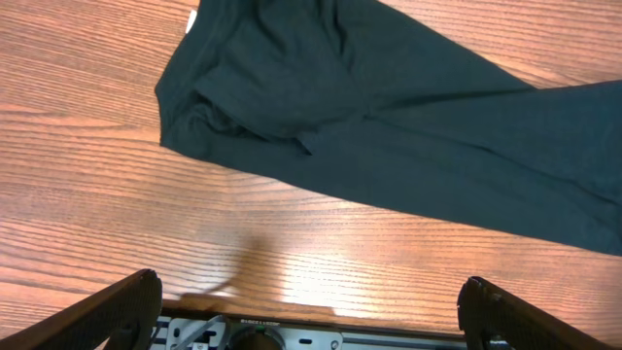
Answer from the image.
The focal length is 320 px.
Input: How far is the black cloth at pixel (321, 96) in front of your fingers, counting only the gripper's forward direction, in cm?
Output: Around 30.5 cm forward.
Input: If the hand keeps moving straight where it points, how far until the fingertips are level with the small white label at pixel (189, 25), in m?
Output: 0.312 m more.
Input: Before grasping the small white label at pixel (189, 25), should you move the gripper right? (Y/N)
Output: N
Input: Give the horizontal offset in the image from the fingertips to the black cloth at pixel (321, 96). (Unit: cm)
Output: 1.0 cm to the right, roughly.
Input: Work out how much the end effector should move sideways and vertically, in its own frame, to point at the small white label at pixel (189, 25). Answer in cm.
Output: Go 13.6 cm to the left and 6.8 cm up.
